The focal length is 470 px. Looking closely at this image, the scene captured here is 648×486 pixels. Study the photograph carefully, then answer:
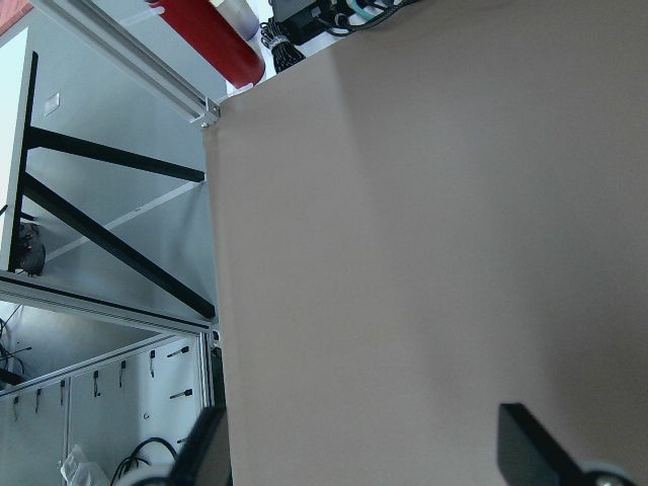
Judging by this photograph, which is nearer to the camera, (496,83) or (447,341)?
(447,341)

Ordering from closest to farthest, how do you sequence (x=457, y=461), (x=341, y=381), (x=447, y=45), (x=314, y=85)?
(x=457, y=461)
(x=341, y=381)
(x=447, y=45)
(x=314, y=85)

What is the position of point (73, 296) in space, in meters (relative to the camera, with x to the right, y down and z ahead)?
(-0.590, 0.119, 1.107)

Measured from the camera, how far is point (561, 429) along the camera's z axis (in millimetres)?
366

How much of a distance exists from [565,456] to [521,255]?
34.7 centimetres

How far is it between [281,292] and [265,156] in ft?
0.607

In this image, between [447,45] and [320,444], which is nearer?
[320,444]

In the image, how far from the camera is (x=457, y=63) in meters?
0.519

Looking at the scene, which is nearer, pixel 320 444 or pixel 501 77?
pixel 320 444

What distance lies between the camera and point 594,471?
0.327ft

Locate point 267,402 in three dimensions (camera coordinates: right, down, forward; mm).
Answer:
(-60, 165, 496)

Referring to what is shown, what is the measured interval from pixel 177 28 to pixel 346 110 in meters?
0.263

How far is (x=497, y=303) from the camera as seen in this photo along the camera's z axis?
0.423m

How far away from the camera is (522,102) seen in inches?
18.70

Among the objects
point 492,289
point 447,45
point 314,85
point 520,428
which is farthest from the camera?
point 314,85

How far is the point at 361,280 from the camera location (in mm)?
495

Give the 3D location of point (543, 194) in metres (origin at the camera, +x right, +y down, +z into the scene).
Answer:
(0.203, -0.047, 0.438)

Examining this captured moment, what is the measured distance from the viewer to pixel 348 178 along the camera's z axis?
0.545m

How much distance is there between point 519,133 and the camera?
1.532 ft

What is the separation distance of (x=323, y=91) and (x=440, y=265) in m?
0.276

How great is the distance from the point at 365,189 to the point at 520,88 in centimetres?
18.9

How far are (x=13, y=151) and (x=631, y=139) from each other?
1.196 metres

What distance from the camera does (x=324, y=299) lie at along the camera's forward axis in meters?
0.508
